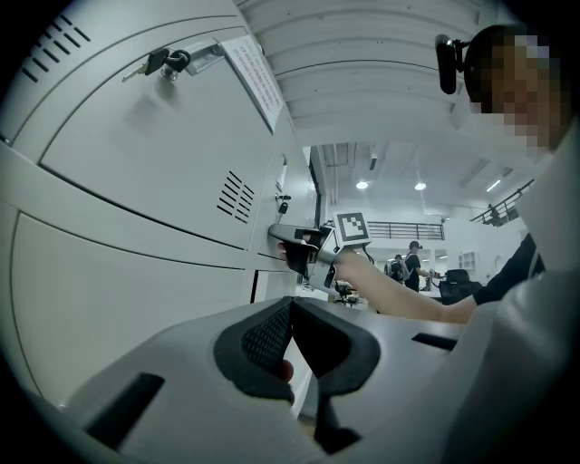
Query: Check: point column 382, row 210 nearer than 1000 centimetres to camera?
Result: yes
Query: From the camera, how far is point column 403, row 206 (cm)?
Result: Approximately 493.4 centimetres.
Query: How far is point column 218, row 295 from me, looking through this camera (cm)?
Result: The depth is 16.1 centimetres.
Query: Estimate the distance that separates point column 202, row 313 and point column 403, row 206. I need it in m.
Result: approx 7.038 metres
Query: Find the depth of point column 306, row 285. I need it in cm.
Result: Looks like 59.7 centimetres.
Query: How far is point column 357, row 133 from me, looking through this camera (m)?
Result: I'd say 1.070 metres.
